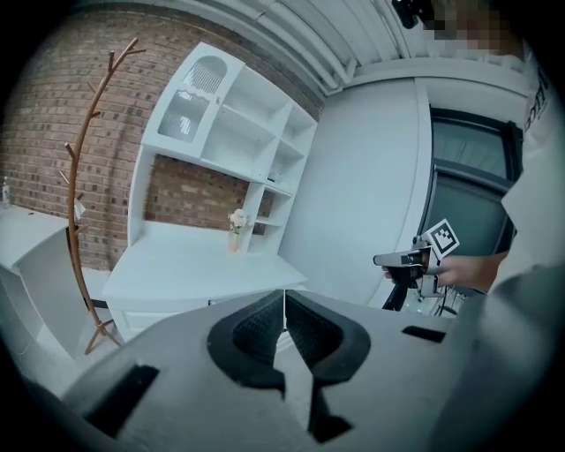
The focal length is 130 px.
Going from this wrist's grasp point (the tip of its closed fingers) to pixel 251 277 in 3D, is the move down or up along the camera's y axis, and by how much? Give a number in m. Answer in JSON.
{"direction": "down", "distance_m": 0.214}

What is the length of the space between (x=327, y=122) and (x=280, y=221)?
1222mm

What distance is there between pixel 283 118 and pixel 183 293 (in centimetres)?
111.0

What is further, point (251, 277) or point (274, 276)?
point (274, 276)

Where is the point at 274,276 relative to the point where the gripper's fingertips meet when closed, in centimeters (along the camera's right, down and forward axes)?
(-5.0, 23.9, 63.2)

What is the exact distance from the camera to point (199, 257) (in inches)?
26.05

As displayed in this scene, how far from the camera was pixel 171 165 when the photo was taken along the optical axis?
687 mm

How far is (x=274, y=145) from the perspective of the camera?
789 millimetres

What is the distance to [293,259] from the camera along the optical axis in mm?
1312

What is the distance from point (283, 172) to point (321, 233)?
62.0 centimetres

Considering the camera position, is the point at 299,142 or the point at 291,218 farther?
the point at 291,218

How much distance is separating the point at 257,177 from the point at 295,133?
665mm

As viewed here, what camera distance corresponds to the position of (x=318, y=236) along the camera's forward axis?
3.762ft

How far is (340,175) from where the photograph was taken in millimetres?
1061

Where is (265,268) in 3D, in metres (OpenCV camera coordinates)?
(-0.100, 0.264, 0.799)

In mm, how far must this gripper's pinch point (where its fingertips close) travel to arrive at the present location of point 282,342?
546

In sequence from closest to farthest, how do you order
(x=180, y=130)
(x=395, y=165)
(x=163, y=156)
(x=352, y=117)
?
1. (x=180, y=130)
2. (x=163, y=156)
3. (x=395, y=165)
4. (x=352, y=117)

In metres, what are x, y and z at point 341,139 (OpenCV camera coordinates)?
(0.567, -0.830, 1.078)

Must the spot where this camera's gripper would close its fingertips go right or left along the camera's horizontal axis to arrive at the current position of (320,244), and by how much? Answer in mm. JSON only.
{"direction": "right", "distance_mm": 331}

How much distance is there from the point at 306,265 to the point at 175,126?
1381 millimetres

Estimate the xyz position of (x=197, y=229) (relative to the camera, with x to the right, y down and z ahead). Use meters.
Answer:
(-0.594, 0.027, 0.854)

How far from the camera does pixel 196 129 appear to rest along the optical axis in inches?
22.28

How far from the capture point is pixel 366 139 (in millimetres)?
899

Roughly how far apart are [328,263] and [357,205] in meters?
0.52

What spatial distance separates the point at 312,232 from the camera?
1.19 m

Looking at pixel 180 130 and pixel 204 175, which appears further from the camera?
pixel 204 175

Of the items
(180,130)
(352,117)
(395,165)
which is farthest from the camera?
(352,117)
